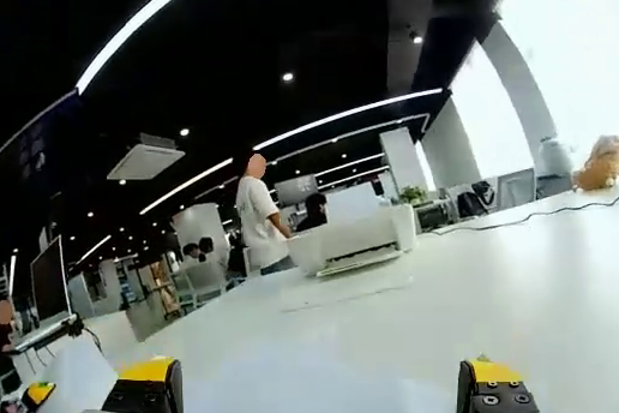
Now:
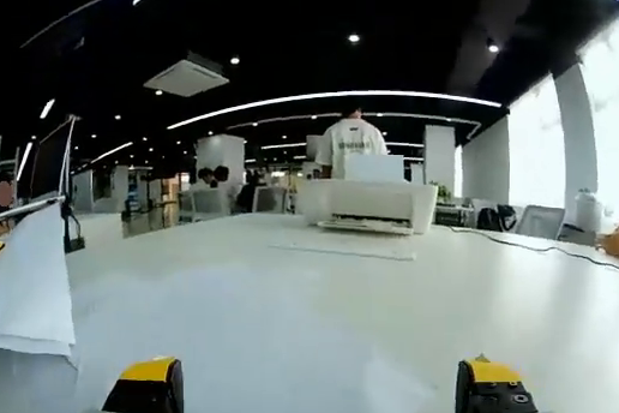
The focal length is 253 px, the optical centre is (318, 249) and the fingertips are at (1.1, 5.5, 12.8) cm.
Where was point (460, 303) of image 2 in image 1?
[463, 307]
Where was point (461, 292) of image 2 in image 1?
[461, 296]
